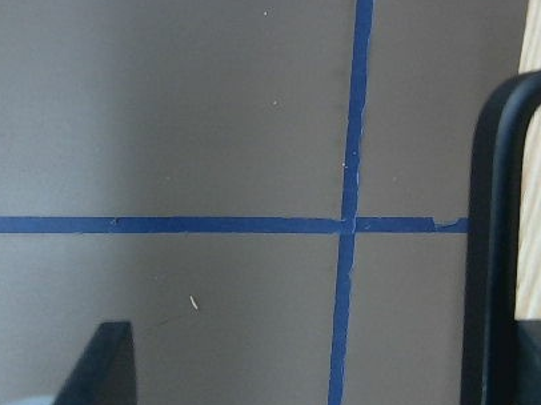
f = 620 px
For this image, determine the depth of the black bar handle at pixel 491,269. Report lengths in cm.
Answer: About 13.4 centimetres.
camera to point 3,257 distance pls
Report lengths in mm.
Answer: About 358 millimetres.
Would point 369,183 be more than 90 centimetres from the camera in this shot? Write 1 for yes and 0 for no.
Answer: 0
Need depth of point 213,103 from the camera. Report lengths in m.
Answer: About 0.349 metres.
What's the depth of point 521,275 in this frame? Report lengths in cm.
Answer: About 19.7 centimetres.
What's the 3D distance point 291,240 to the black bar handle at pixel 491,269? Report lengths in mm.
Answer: About 242 millimetres.
